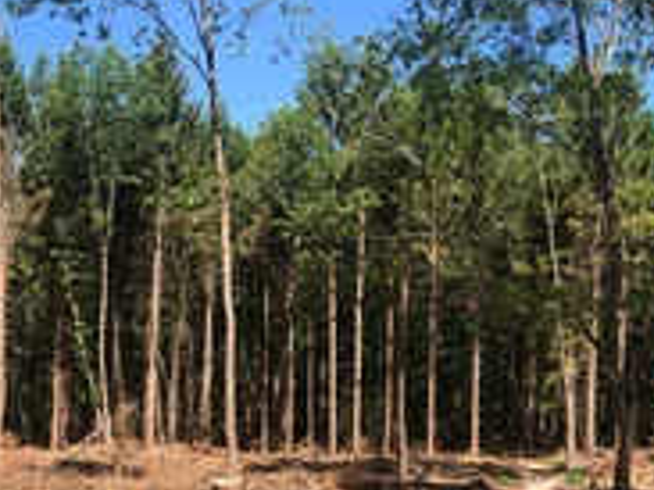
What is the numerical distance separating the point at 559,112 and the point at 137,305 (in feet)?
98.5

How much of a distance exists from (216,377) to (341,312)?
10434 millimetres

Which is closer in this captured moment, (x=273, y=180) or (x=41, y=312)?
(x=273, y=180)

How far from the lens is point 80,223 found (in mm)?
48449

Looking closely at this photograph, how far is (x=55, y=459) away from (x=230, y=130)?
20645 millimetres

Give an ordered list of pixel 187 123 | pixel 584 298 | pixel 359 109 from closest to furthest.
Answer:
pixel 584 298 → pixel 359 109 → pixel 187 123

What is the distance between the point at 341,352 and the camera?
59422mm

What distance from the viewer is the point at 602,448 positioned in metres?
50.9

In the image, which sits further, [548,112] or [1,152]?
[1,152]

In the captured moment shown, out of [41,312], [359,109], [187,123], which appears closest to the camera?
[359,109]

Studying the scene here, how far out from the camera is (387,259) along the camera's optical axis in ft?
111

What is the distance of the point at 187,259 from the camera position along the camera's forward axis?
47456 millimetres

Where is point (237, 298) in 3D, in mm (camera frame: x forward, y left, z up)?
(52544, 3890, -2463)

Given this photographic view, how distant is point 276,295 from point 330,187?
13.9 metres

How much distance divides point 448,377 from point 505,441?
15.8ft

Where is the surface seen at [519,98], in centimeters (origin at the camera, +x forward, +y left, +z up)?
(2513, -424, 318)

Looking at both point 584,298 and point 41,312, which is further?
point 41,312

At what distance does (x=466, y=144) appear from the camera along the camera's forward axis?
35170 mm

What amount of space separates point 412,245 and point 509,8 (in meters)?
9.54

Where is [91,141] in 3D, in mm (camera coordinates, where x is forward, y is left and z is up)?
(45185, 8705, 3807)

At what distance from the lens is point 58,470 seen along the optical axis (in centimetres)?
3038

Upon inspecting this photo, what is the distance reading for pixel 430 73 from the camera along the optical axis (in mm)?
25677

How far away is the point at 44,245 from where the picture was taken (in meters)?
49.4
